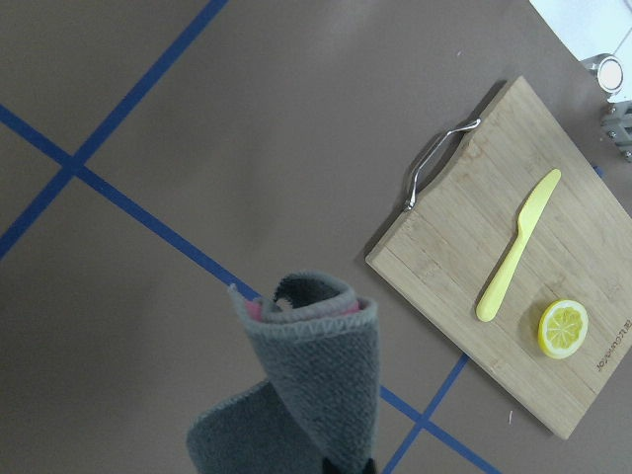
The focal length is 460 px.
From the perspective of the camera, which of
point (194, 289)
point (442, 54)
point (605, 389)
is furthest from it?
point (605, 389)

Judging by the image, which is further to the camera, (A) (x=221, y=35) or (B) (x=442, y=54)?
(B) (x=442, y=54)

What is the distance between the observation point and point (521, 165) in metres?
0.461

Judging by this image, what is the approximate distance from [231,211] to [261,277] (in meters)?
0.063

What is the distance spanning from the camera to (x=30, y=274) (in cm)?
34.3

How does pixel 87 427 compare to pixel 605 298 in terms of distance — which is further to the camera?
pixel 605 298

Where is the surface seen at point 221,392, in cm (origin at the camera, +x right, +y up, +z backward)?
(-8.2, -13.3, -39.9)

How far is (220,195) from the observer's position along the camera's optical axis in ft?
1.249

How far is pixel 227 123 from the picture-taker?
377 millimetres

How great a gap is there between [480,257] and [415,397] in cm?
15.5

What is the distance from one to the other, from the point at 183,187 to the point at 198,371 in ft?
0.513

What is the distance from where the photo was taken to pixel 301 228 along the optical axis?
40.6cm

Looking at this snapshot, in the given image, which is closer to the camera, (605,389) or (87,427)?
(87,427)

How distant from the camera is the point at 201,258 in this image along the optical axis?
15.01 inches

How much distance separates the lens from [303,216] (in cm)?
40.6

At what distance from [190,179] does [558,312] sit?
384 mm

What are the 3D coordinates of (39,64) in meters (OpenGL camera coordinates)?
(-0.200, 0.126, -0.330)

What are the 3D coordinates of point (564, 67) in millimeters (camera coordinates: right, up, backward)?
(260, 180, -480)

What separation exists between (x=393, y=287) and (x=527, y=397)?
0.665 ft

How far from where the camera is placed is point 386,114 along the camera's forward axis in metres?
0.420

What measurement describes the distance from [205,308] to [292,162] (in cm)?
14.5

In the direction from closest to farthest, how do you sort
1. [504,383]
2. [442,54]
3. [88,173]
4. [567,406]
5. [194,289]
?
[88,173], [194,289], [442,54], [504,383], [567,406]

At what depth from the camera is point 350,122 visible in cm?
41.0
